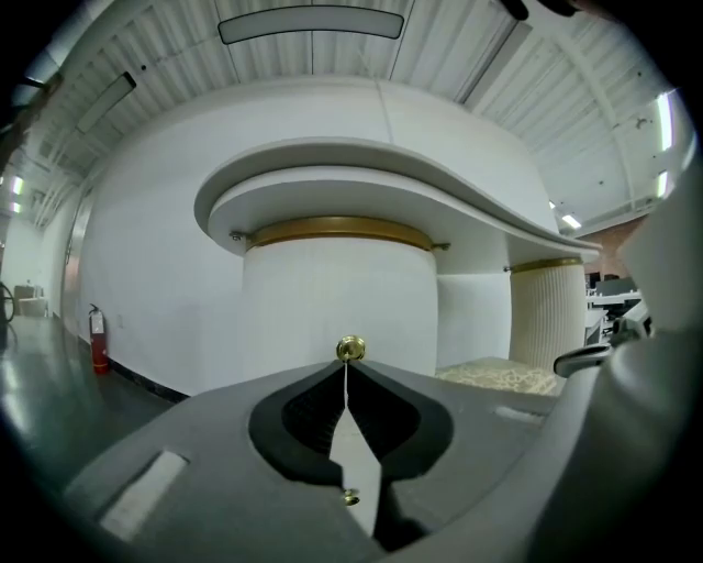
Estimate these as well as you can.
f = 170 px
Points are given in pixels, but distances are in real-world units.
dist pixel x=256, y=295 to pixel x=336, y=317? Reply in plain English.
9.9 centimeters
Looking at this photo, what's the depth of pixel x=336, y=317? Reply in plain English.
Approximately 15.7 centimeters.
How far back from the lens is pixel x=256, y=295? Reply in plain English.
The depth is 17.7 centimeters.
Depth estimate for pixel x=347, y=316, please. Reply in plain English.
The depth is 15.9 centimeters.
which of pixel x=301, y=151 and pixel x=444, y=324 does the camera see from farther away
Reply in plain English.
Looks like pixel x=444, y=324.
Which has the larger distance to the camera, pixel x=301, y=324 or pixel x=428, y=246? Reply in plain English.
Pixel x=428, y=246 is deeper.
How far apart are pixel x=301, y=151 and pixel x=347, y=316 in real space, point to point? Reply in plain English.
About 14.8 centimeters, straight-line.
